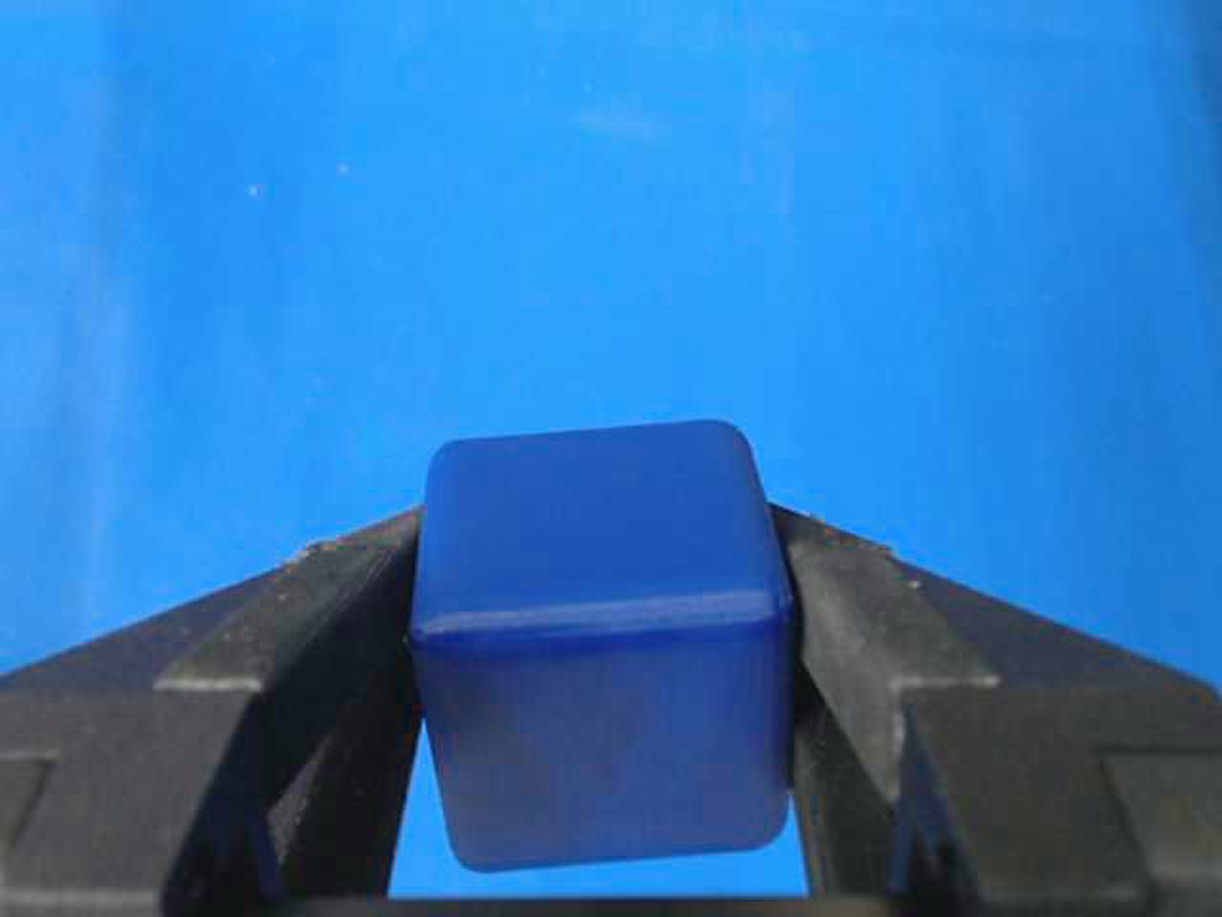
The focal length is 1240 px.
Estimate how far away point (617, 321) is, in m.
0.427
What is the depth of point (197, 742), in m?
0.081
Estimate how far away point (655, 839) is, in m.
0.128
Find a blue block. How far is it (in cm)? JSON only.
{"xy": [604, 606], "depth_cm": 11.4}
